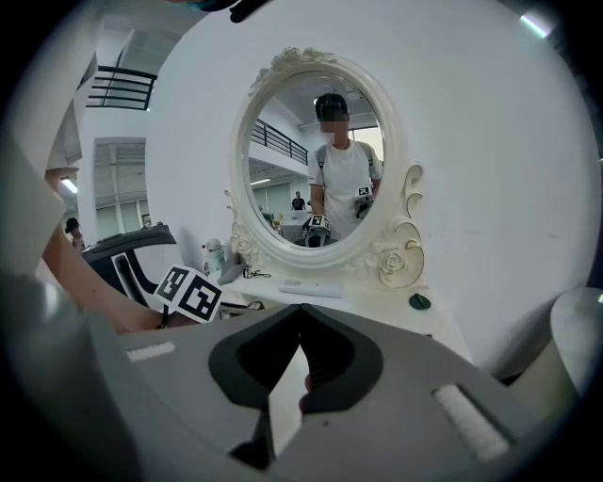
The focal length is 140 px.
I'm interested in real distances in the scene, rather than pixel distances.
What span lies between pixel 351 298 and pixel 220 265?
55.0 centimetres

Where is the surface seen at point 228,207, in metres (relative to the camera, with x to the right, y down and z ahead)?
(-0.286, -0.115, 0.512)

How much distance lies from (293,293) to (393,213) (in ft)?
1.09

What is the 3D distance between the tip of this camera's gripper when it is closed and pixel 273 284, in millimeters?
361

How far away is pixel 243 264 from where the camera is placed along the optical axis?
54.3 cm

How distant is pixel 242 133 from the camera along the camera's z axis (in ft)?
1.38

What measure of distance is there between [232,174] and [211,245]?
0.994 ft

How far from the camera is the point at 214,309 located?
180 mm

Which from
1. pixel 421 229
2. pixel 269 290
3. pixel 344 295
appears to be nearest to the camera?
pixel 421 229

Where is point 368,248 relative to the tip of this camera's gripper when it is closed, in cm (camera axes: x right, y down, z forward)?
(17.7, -2.5, 23.6)

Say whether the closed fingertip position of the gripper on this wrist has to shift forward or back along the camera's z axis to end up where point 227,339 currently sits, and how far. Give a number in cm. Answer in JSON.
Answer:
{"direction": "back", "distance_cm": 5.0}

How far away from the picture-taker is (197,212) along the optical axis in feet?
2.13

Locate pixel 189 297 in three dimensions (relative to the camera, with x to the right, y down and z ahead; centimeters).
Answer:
(-15.4, 8.2, 15.7)

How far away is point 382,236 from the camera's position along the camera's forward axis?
0.32m

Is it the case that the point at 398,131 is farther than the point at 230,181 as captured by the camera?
No

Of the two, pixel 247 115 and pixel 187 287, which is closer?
pixel 187 287

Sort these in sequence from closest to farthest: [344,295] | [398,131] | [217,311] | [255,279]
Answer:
[217,311] < [398,131] < [344,295] < [255,279]

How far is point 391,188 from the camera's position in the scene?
27.8cm

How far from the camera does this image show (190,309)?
15.2 centimetres

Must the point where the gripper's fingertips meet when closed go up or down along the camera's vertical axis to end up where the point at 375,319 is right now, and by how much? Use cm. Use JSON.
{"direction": "down", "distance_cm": 12.7}

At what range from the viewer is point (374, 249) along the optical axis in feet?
1.11

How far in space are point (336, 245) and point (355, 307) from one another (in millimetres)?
168

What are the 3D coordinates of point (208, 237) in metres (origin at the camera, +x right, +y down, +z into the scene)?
(-0.478, 0.003, 0.654)

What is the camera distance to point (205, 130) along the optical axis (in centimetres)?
48.1

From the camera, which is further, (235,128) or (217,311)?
(235,128)

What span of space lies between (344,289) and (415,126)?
446 mm

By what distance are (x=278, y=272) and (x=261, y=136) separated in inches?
170.82
